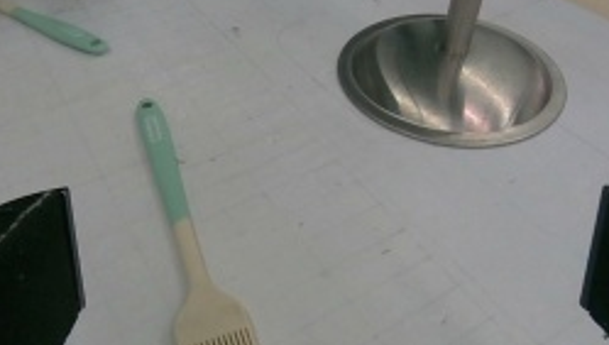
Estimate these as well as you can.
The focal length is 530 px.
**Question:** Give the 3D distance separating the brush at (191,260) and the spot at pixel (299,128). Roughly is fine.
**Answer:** roughly 4 inches

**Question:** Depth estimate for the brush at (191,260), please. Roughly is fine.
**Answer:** roughly 10 inches

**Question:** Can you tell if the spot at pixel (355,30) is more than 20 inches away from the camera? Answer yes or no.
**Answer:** no

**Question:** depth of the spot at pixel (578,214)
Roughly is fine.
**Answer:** roughly 11 inches

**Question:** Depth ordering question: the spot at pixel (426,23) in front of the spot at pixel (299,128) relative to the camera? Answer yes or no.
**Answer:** no

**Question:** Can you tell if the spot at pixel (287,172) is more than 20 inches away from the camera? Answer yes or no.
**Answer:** no

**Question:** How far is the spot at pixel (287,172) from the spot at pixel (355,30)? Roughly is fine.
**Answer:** roughly 6 inches

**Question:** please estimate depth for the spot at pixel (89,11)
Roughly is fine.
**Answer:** roughly 17 inches

